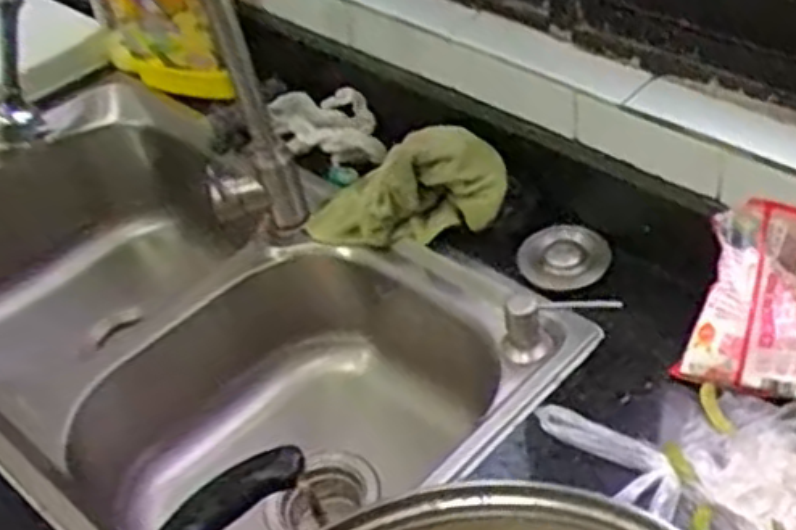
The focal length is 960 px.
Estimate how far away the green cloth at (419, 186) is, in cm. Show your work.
Edges: (304, 226), (507, 172)
Physical span ≈ 20.4 cm
Span in pixels = sqrt((507 - 304)^2 + (226 - 172)^2) = 210 px
Depth = focal length * physical span / span in pixels = 960 * 20.4 / 210 = 93.3 cm
